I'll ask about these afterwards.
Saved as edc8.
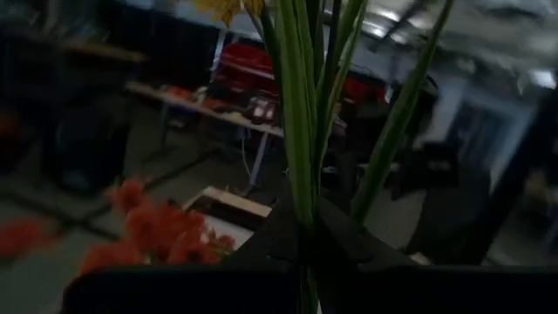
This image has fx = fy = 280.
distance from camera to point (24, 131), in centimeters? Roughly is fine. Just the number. 238
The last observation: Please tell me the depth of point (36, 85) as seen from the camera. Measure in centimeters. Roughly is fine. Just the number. 260
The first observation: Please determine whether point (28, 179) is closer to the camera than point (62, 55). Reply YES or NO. YES
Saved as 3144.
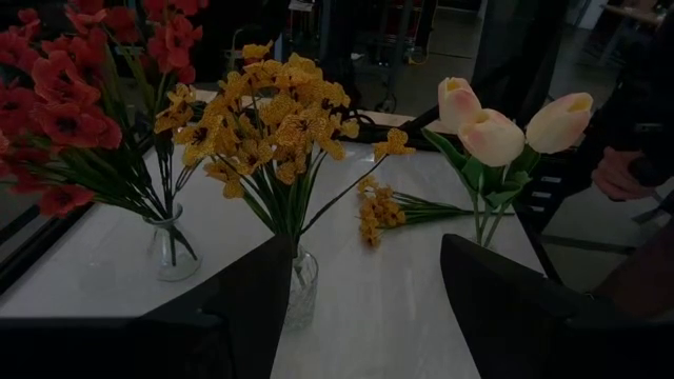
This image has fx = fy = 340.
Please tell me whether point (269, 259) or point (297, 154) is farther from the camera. point (297, 154)
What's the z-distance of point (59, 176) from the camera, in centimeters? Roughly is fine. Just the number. 25
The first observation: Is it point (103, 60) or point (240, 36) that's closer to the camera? point (103, 60)
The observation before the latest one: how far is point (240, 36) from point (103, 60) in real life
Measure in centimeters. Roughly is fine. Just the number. 168
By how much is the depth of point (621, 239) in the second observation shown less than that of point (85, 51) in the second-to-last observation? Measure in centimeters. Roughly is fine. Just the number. 94
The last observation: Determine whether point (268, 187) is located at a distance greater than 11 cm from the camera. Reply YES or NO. YES
